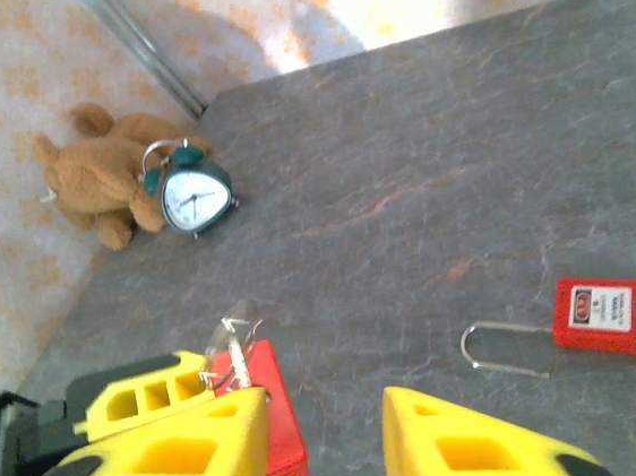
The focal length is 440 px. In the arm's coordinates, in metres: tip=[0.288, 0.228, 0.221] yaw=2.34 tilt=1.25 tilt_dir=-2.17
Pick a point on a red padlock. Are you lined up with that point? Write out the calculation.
Red padlock: pixel (289, 472)
Spot straight below the gripper: below the image
Offset right in the image ≈ -0.027 m
Offset up in the image ≈ -0.003 m
Image right, in the arm's axes = (cos(yaw), sin(yaw)) = (cos(2.34), sin(2.34)) = (-0.696, 0.718)
Image up, in the arm's axes = (-sin(yaw), cos(yaw)) = (-0.718, -0.696)
Move = offset right × image right + offset up × image up = -0.027 × (-0.696, 0.718) + (-0.003) × (-0.718, -0.696) = (0.021, -0.017) m
Goal = tip + move = (0.288, 0.228) + (0.021, -0.017) = (0.309, 0.211) m
Length of the move = √(0.021² + (-0.017)²) = 0.027 m
Lined up (within 0.02 m)? 0.027 ≥ 0.02, so no
